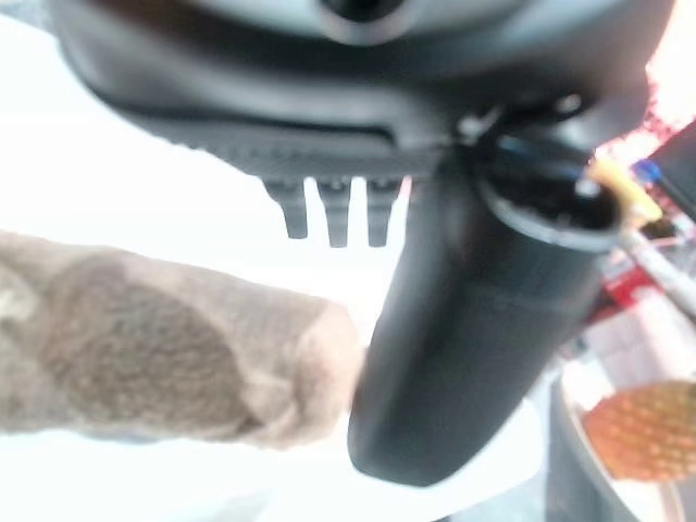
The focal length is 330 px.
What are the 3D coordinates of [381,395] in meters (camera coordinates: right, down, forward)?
(0.004, 0.024, 0.064)

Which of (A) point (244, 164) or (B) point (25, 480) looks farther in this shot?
(B) point (25, 480)

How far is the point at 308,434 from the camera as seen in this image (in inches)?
4.24

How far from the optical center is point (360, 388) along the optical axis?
71 millimetres

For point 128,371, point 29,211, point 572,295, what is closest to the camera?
point 572,295

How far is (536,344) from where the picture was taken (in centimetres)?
5.1

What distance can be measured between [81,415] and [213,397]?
0.036 metres

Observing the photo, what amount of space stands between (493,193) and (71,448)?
0.490 feet

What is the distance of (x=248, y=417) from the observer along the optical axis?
101mm

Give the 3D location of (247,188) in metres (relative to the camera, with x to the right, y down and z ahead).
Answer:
(-0.088, -0.064, 0.249)

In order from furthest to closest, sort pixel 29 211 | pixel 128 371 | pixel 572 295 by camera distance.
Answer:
pixel 29 211 > pixel 128 371 > pixel 572 295

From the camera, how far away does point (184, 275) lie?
0.106 m

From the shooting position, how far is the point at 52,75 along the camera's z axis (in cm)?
16.7

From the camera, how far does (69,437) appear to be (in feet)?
0.360

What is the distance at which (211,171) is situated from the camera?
0.768 feet

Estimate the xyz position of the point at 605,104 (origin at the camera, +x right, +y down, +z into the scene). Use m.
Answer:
(0.039, -0.027, 0.052)

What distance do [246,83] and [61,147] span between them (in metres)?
0.202

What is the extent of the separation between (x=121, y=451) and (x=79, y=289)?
2.43 inches

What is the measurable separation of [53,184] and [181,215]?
2.32 inches

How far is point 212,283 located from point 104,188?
12.6 cm

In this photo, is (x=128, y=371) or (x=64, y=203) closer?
(x=128, y=371)

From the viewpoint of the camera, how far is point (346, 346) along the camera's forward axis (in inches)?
4.87

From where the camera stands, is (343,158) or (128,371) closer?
(343,158)
